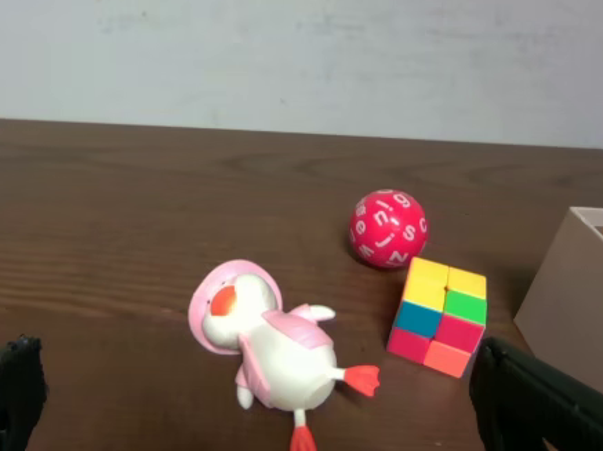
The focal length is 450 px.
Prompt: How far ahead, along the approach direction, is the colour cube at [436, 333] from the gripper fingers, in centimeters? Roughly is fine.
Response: ~14cm

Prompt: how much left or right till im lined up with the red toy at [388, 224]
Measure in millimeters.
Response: 105mm to the right

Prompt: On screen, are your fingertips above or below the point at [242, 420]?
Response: above

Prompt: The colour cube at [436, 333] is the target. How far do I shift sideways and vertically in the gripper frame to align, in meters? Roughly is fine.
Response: 0.12m to the right, 0.12m down

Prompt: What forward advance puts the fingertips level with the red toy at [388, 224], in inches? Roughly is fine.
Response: ~9in

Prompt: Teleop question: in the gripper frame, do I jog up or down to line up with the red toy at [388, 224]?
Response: down

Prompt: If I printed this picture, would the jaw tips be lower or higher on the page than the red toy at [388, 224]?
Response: lower

